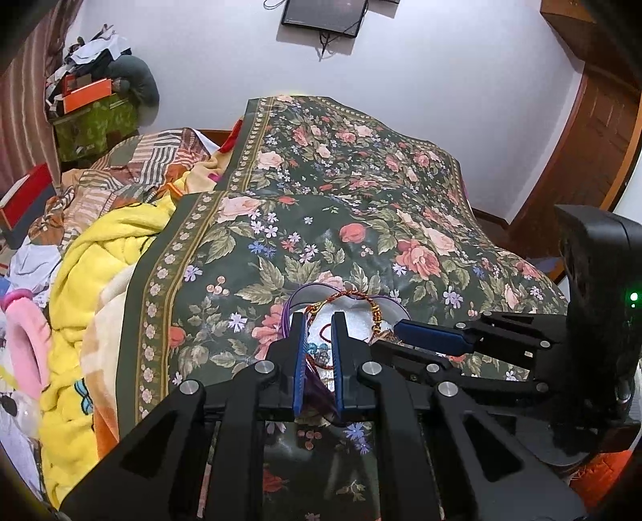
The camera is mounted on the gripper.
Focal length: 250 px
<question>Let me know the depth of pixel (290, 156).
A: 48.6 cm
B: 88.8 cm</question>
<answer>A</answer>
<question>What depth does the camera see pixel (229, 61) at?
A: 96.1 cm
B: 61.2 cm
C: 151.1 cm</question>
<answer>A</answer>
<question>How far away does pixel (286, 82) sit from the point where this was shot?
A: 223.2 cm
B: 111.4 cm
C: 27.8 cm
D: 55.6 cm</question>
<answer>B</answer>
<question>Next, the distance between pixel (290, 156) and pixel (286, 82).
A: 35.3 cm
B: 100.2 cm
C: 59.4 cm
D: 168.9 cm</question>
<answer>B</answer>
<question>which is deeper pixel (493, 121) or pixel (272, 257)
A: pixel (272, 257)
B: pixel (493, 121)</question>
<answer>B</answer>
<question>Distance of pixel (481, 296) from camera < 40 cm?
A: Yes
B: No</question>
<answer>A</answer>
